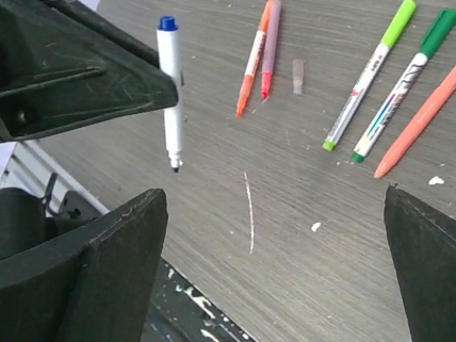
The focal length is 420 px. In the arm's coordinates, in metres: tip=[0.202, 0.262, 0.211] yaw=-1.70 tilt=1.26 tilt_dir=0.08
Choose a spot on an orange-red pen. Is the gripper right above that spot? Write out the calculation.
Orange-red pen: pixel (258, 44)
Going straight down, the gripper lands at: (425, 242)
Error right in the picture: about -0.141 m
Error up in the picture: about 0.208 m
Picture right, in the arm's axes = (cos(yaw), sin(yaw)) = (cos(-1.70), sin(-1.70)) = (-0.129, -0.992)
Picture up, in the arm's axes = (-sin(yaw), cos(yaw)) = (0.992, -0.129)
Move = error right * picture right + error up * picture up = -0.141 * (-0.129, -0.992) + 0.208 * (0.992, -0.129) = (0.225, 0.113) m
New position = tip + move = (0.202, 0.262) + (0.225, 0.113) = (0.427, 0.375) m
Distance to move = sqrt(0.225^2 + 0.113^2) = 0.252 m
Lined up (within 0.02 m)? 0.252 >= 0.02, so no
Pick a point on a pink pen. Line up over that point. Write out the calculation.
Pink pen: pixel (273, 28)
Going straight down, the gripper lands at: (425, 242)
Error right in the picture: about -0.121 m
Error up in the picture: about 0.219 m
Picture right, in the arm's axes = (cos(yaw), sin(yaw)) = (cos(-1.70), sin(-1.70)) = (-0.129, -0.992)
Picture up, in the arm's axes = (-sin(yaw), cos(yaw)) = (0.992, -0.129)
Move = error right * picture right + error up * picture up = -0.121 * (-0.129, -0.992) + 0.219 * (0.992, -0.129) = (0.233, 0.092) m
New position = tip + move = (0.202, 0.262) + (0.233, 0.092) = (0.435, 0.354) m
Distance to move = sqrt(0.233^2 + 0.092^2) = 0.251 m
Lined up before moving (within 0.02 m)? 0.251 >= 0.02, so no
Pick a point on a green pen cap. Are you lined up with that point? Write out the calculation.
Green pen cap: pixel (448, 17)
Going straight down, the gripper lands at: (425, 242)
Error right in the picture: about 0.043 m
Error up in the picture: about 0.167 m
Picture right, in the arm's axes = (cos(yaw), sin(yaw)) = (cos(-1.70), sin(-1.70)) = (-0.129, -0.992)
Picture up, in the arm's axes = (-sin(yaw), cos(yaw)) = (0.992, -0.129)
Move = error right * picture right + error up * picture up = 0.043 * (-0.129, -0.992) + 0.167 * (0.992, -0.129) = (0.160, -0.064) m
New position = tip + move = (0.202, 0.262) + (0.160, -0.064) = (0.362, 0.198) m
Distance to move = sqrt(0.160^2 + (-0.064)^2) = 0.172 m
Lined up (within 0.02 m)? 0.172 >= 0.02, so no
